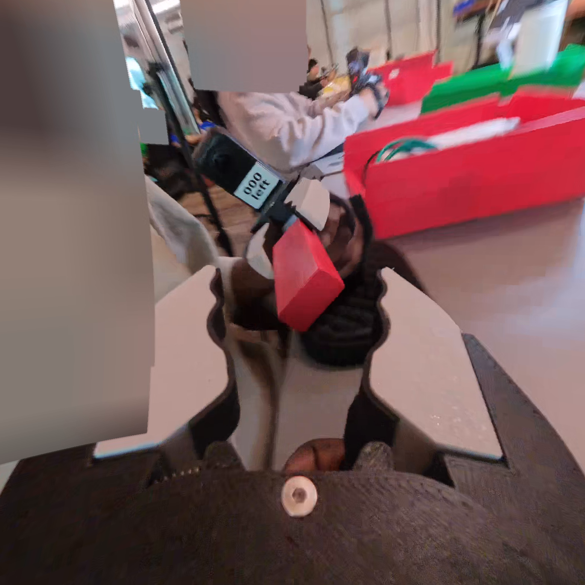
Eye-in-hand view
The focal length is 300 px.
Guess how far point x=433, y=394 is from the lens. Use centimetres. 7.1 centimetres.
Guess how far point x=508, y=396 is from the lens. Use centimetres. 7.1 centimetres.
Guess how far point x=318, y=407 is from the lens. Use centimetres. 22.9 centimetres.
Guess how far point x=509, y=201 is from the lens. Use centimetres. 37.1 centimetres.
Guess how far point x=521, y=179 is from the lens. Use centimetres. 35.1 centimetres.
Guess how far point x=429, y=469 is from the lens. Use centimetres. 6.2 centimetres.
